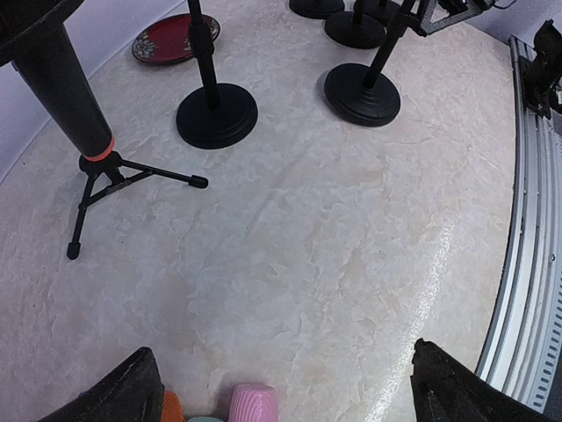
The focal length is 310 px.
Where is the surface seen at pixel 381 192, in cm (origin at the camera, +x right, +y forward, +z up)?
(11.7, 35.4, 2.2)

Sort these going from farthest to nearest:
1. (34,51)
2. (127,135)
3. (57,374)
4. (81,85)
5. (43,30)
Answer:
(127,135) > (57,374) > (81,85) > (34,51) > (43,30)

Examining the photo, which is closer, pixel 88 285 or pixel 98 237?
pixel 88 285

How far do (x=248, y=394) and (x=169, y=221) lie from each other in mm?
203

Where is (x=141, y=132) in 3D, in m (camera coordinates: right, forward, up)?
(-0.193, 0.390, 0.109)

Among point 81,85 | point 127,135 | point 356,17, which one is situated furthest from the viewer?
point 356,17

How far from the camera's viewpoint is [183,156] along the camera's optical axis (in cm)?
37.3

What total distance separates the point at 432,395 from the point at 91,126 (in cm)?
25.3

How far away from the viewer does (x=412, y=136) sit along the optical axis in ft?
1.284

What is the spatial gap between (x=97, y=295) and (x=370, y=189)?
1.110 ft

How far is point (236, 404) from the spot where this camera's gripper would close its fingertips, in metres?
0.179

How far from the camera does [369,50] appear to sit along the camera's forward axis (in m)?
0.471

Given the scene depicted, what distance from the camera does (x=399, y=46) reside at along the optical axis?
0.484m

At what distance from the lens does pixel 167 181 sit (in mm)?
357

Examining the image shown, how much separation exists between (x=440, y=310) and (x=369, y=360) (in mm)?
96

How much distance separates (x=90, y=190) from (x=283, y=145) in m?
0.235

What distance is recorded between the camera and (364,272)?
31.4 cm

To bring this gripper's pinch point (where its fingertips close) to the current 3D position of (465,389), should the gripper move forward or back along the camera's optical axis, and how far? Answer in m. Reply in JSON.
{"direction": "back", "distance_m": 0.034}

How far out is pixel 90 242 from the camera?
323 millimetres

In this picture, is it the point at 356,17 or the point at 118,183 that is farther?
the point at 356,17

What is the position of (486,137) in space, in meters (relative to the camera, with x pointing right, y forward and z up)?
(0.317, 0.399, 0.114)

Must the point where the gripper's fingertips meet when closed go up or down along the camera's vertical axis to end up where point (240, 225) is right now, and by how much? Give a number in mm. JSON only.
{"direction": "up", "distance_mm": 36}

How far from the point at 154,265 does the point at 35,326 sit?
0.606 feet

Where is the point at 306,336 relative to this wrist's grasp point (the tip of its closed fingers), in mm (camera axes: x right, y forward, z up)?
(23, 193, -71)

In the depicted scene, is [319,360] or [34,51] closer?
[34,51]

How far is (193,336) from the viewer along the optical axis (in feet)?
0.933

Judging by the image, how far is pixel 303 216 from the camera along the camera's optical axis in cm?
34.0
